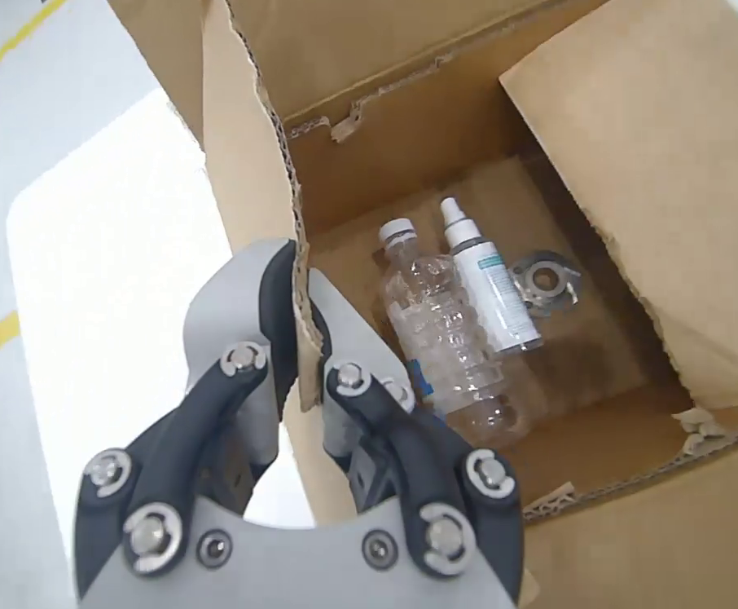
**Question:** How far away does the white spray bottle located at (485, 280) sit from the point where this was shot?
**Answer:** 32.4 centimeters

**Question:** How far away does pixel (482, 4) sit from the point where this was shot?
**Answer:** 22.7 centimeters

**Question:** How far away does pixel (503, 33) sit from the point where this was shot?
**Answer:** 24.3 centimeters

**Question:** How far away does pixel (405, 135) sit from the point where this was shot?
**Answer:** 29.9 centimeters

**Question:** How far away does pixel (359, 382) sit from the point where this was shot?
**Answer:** 9.3 centimeters

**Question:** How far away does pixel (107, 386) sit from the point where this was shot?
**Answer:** 42.6 centimeters

